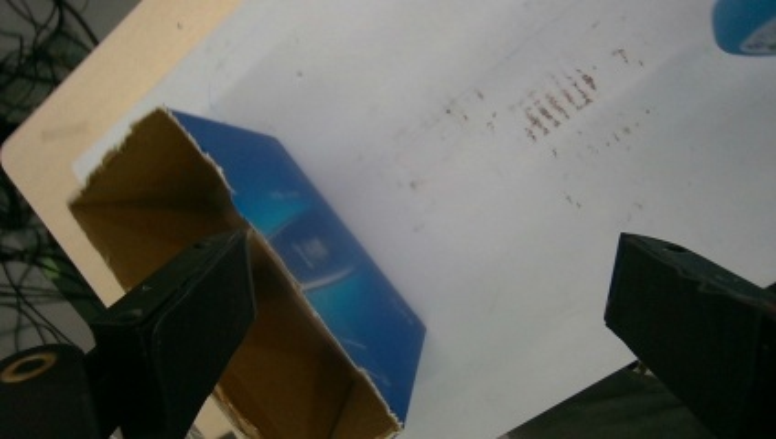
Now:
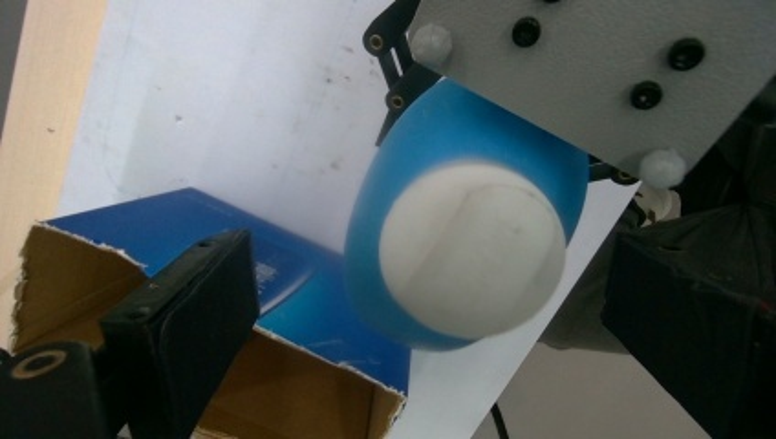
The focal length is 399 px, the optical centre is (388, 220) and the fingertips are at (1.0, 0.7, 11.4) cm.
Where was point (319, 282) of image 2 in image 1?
[357, 282]
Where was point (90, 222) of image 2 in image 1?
[199, 129]
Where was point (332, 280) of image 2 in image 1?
[366, 286]
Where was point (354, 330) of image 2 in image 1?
[378, 341]
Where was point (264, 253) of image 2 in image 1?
[320, 232]
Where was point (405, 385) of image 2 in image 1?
[404, 416]
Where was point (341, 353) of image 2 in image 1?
[364, 359]
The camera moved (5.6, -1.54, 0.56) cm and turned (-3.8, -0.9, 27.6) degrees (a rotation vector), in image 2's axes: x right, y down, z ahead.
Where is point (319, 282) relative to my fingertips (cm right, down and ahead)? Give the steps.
Match in image 1: (357, 282)
Lens distortion: small
With the camera's turn undone = (357, 282) rotated by (3.8, 0.9, -27.6) degrees = (389, 262)
Disparity in x = 389 - 319 = 70 px
Pixels from centre = 389 - 388 = 1 px
Depth = (focal length * move right - pixels from centre * move ahead) / disparity = (399 * 5.6 - 1 * 0.56) / 70 = (2234.4 - 0.56) / 70 = 2233.84 / 70 = 31.9 cm
Right of the camera = (x - centre x) * depth / focal length = (319 - 388) * 31.9 / 399 = -5.5 cm
Down from the camera = (y - centre y) * depth / focal length = (282 - 220) * 31.9 / 399 = 5.0 cm
From the fingertips = (right, down, depth) - fingertips = (-5.5, 5.0, 31.9) - (1.0, 0.7, 11.4) = (-6.5, 4.3, 20.5) cm
Would the fingertips close on that exact spot? no
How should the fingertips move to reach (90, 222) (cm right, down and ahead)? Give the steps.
Match in image 1: (199, 129)
Lens distortion: small
With the camera's turn undone = (199, 129) rotated by (3.8, 0.9, -27.6) degrees = (178, 200)
Disparity in x = 178 - 90 = 88 px
Pixels from centre = 178 - 388 = -210 px
Depth = (focal length * move right - pixels from centre * move ahead) / disparity = (399 * 5.6 - (-210) * 0.56) / 88 = (2234.4 - (-117.6)) / 88 = 2352 / 88 = 26.7 cm
Right of the camera: about -20.2 cm
Down from the camera: about 0.1 cm
From the fingertips = (right, down, depth) - fingertips = (-20.2, 0.1, 26.7) - (1.0, 0.7, 11.4) = (-21.2, -0.6, 15.3) cm
Would the fingertips close on that exact spot? no
